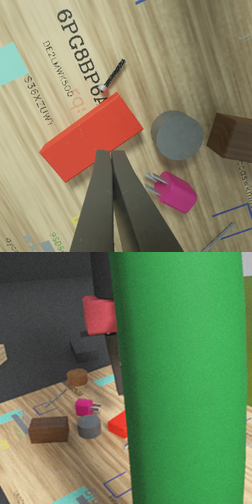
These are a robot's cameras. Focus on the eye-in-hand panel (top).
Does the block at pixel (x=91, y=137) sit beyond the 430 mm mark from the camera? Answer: nope
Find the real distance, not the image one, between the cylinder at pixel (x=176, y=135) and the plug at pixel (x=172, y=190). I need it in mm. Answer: 48 mm
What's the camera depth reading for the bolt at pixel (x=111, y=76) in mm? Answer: Approximately 187 mm.
